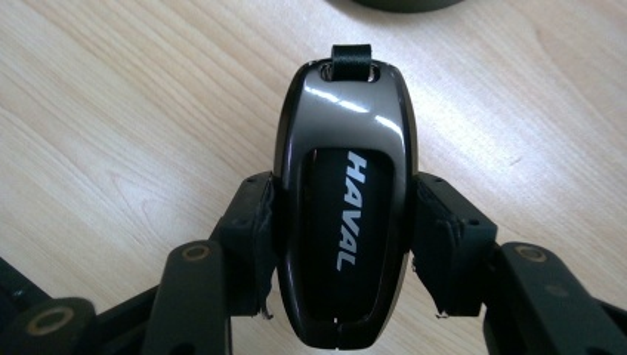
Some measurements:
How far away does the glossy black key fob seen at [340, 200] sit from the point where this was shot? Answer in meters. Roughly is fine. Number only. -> 0.09
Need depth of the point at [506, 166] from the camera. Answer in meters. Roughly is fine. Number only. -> 0.19
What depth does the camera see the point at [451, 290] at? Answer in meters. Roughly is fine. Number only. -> 0.07
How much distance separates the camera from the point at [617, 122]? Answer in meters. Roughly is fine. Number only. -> 0.19
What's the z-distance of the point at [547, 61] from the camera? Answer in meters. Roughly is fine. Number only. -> 0.19
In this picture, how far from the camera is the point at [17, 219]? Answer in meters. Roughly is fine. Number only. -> 0.22
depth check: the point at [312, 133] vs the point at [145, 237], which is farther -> point at [145, 237]
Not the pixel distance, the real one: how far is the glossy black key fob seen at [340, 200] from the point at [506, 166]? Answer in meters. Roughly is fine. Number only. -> 0.15
